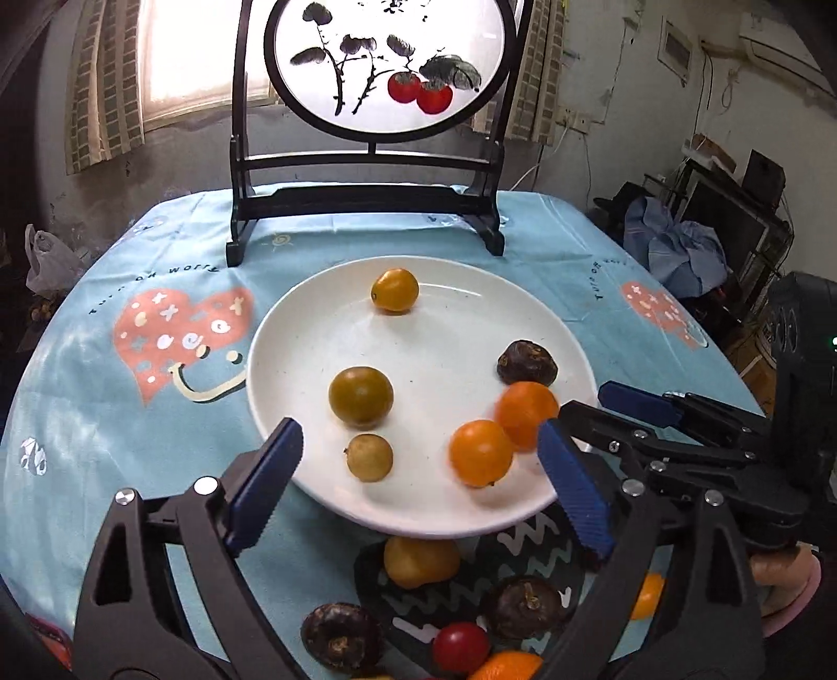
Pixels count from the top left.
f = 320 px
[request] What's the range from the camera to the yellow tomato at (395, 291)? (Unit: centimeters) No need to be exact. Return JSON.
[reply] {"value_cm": 27}
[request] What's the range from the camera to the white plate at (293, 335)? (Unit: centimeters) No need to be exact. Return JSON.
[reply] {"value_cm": 24}
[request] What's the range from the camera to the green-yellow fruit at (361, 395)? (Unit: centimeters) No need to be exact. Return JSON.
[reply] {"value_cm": 18}
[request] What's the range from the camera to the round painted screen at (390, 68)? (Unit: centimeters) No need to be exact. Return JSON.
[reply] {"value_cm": 29}
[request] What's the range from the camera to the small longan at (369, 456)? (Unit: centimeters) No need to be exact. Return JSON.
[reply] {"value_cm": 16}
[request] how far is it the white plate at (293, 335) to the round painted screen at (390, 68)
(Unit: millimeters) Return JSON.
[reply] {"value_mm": 324}
